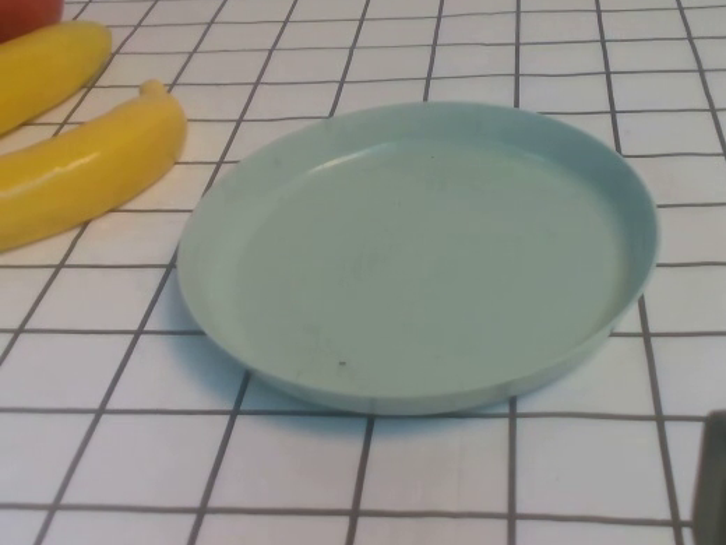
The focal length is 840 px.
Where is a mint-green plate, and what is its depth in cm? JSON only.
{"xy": [418, 257], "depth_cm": 36.8}
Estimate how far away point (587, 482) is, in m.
0.281
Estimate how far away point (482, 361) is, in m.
0.322
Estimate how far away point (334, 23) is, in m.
0.567
